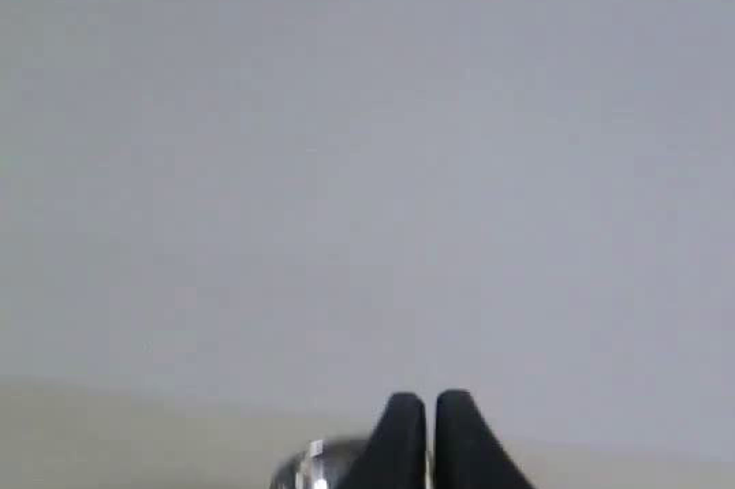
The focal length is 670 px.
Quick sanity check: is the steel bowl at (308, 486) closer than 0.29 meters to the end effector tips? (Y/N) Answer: N.
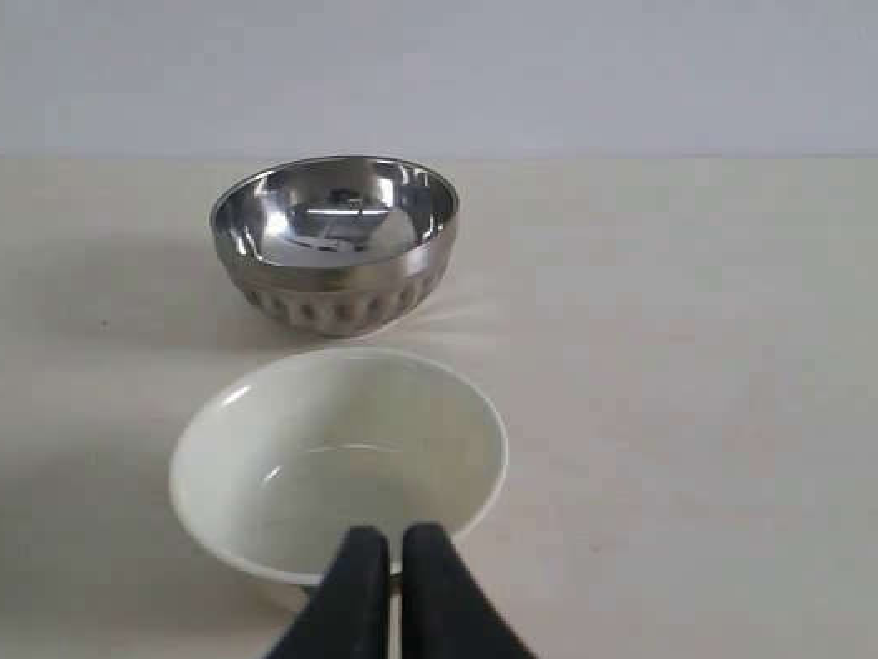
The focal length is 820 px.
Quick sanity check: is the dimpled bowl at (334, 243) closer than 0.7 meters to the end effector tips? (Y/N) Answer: Y.
